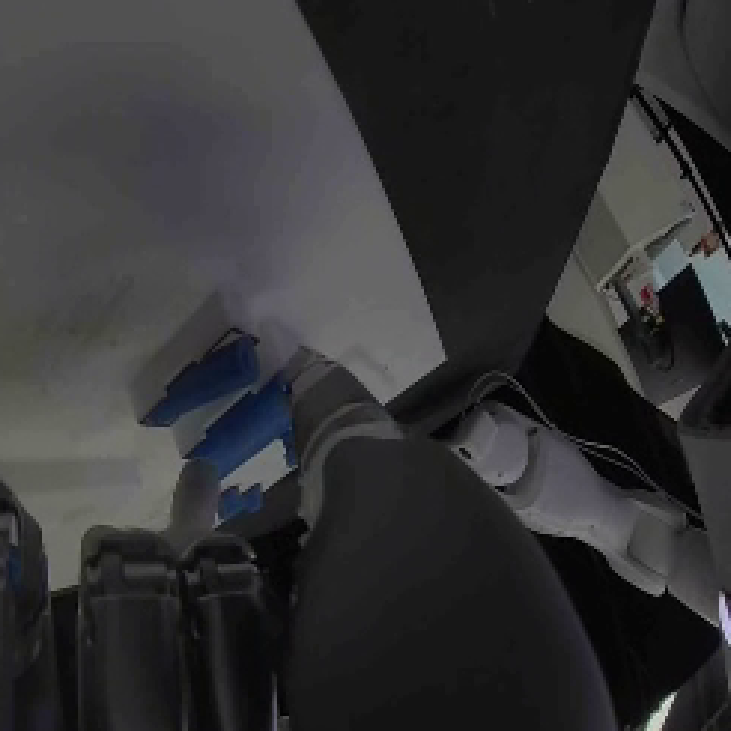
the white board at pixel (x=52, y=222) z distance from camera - 7.9 cm
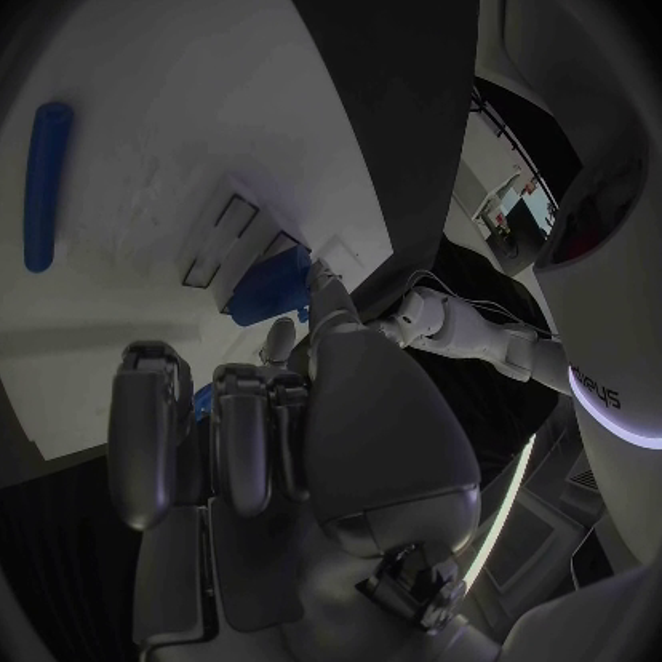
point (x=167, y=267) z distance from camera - 9.7 cm
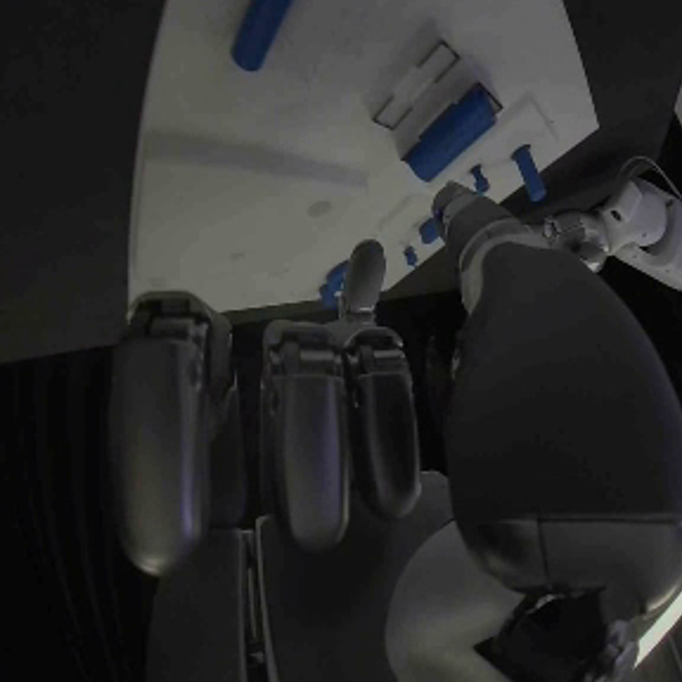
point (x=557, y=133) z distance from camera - 23.9 cm
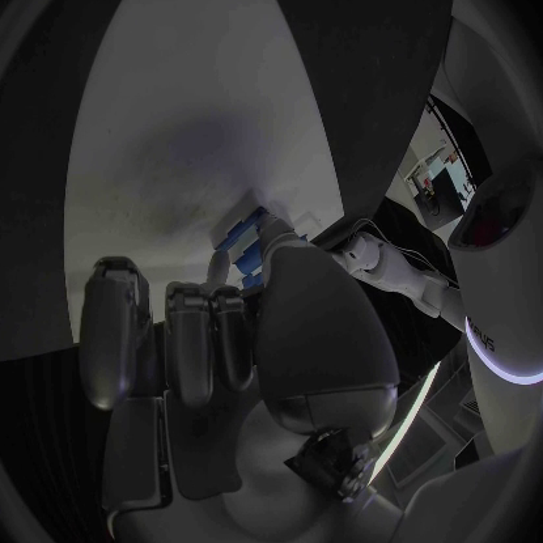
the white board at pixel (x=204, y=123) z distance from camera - 6.7 cm
